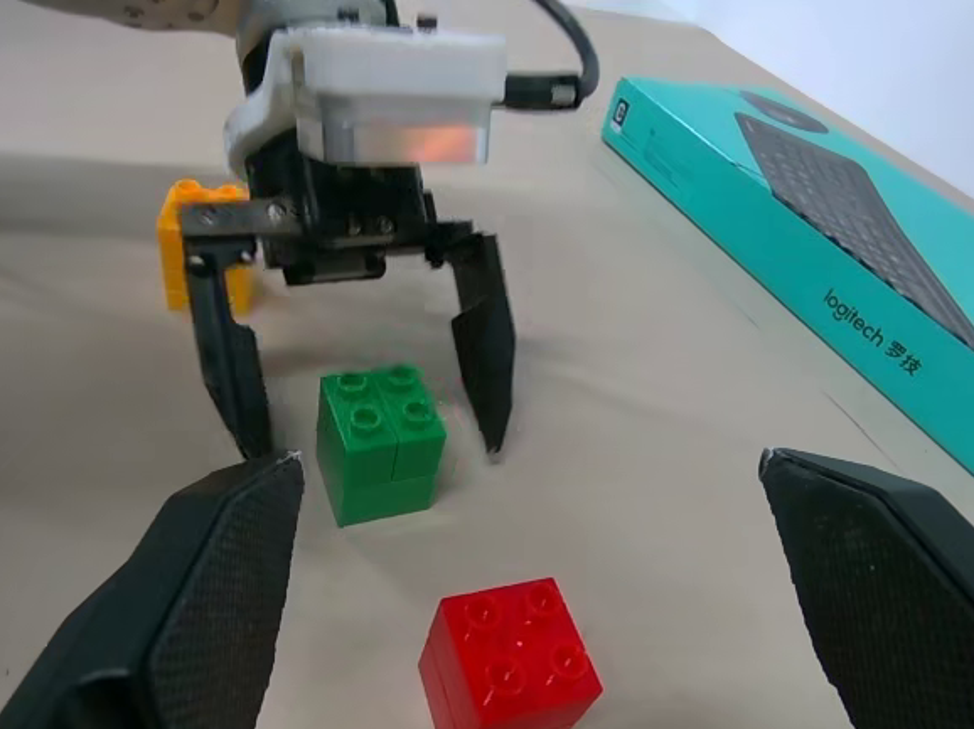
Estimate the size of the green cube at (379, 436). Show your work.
Actual size ≈ 4.6 cm
Edges: (367, 373), (395, 513)
Size in the image = √((395 - 367)² + (513 - 373)²) = 143 px
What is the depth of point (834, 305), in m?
0.342
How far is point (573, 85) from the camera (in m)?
0.188
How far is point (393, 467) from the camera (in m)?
0.201
